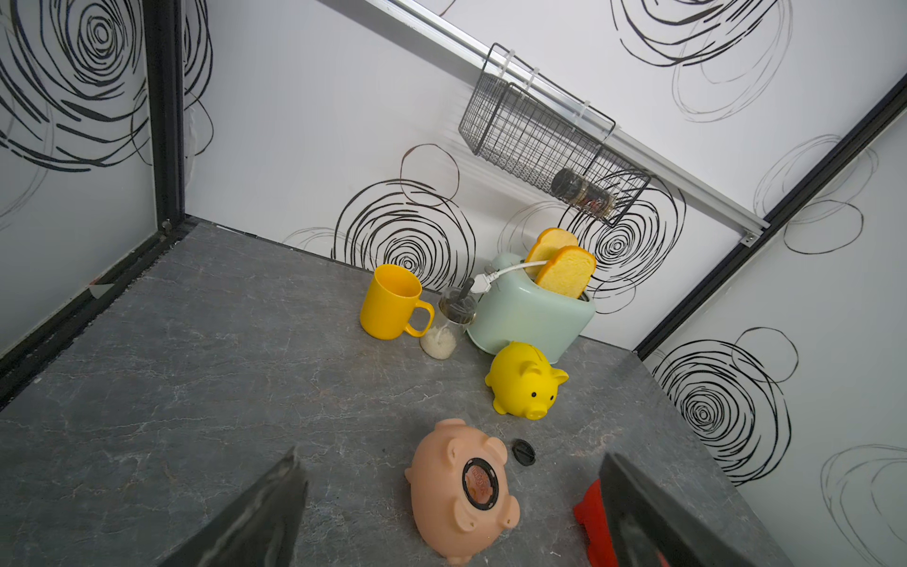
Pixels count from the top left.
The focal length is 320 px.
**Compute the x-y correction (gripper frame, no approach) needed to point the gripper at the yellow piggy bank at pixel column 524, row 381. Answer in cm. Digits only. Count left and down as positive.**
[-11.3, 25.3]

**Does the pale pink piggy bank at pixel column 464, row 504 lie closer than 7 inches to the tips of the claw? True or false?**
False

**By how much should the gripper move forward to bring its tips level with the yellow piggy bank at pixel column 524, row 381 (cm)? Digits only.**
31.1

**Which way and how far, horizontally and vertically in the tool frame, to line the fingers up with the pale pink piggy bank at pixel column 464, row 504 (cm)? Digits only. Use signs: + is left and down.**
[-1.3, 21.9]

